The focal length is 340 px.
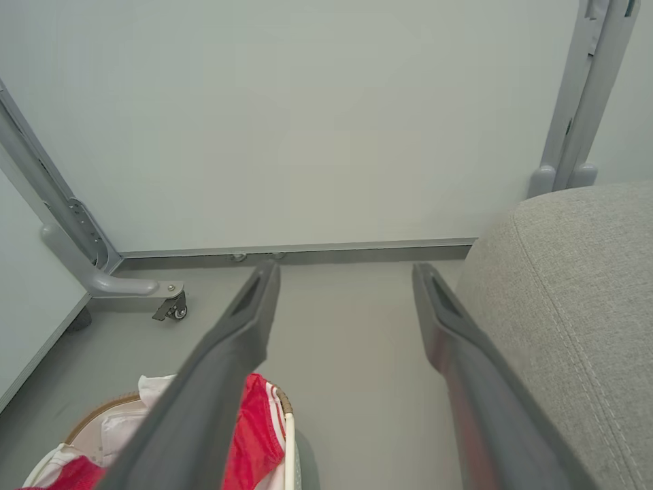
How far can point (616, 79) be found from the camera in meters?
0.474

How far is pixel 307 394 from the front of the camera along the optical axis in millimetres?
567

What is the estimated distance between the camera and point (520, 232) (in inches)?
12.79

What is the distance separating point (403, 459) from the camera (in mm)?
469

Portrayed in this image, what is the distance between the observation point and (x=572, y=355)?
0.222 metres

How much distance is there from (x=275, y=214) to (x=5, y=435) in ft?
2.111

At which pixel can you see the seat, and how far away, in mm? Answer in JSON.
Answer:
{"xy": [633, 285], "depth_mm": 228}

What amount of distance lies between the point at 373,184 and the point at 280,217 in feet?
0.684

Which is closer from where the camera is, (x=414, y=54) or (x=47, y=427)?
(x=414, y=54)

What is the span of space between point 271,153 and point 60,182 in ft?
1.552

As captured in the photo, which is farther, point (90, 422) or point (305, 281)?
point (305, 281)

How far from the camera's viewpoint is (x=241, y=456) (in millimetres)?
373

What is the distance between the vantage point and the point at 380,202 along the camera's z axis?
2.163 feet

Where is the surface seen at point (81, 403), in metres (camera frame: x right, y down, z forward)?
(-0.458, 0.297, 0.617)

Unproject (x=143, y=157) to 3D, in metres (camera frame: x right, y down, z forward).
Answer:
(-0.355, -0.170, 0.652)

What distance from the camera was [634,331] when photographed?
0.208 meters

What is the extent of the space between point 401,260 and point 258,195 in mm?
355

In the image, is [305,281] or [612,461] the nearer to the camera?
[612,461]
